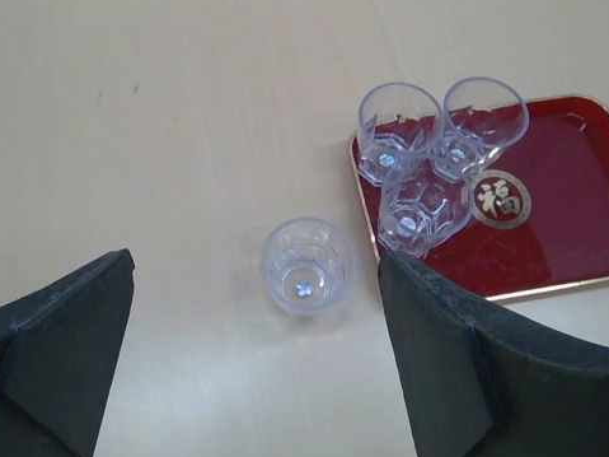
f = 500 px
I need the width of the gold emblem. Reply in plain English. I'd put it at 5 centimeters.
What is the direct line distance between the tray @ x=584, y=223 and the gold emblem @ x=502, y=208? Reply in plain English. Around 7 centimeters.
